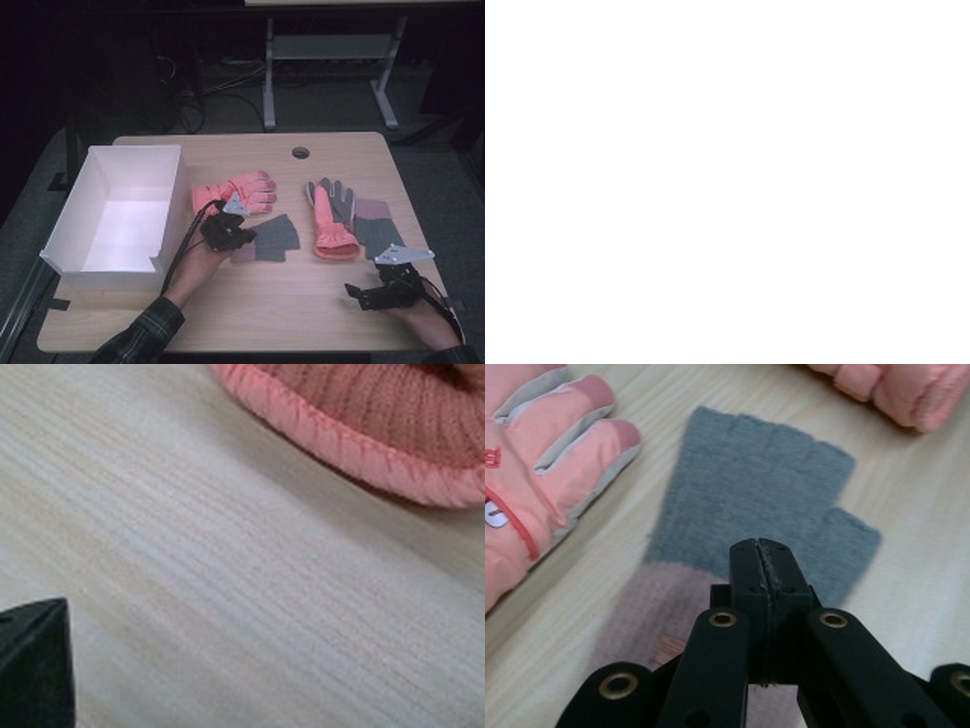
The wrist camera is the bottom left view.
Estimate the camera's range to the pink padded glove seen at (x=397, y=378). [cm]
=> 12.4 centimeters
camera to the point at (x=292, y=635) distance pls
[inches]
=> 4.9 inches
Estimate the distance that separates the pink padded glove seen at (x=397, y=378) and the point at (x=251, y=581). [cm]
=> 5.3 centimeters
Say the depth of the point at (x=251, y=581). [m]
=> 0.131 meters
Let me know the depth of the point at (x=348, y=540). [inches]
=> 5.3 inches
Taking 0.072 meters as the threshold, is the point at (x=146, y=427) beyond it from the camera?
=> Yes
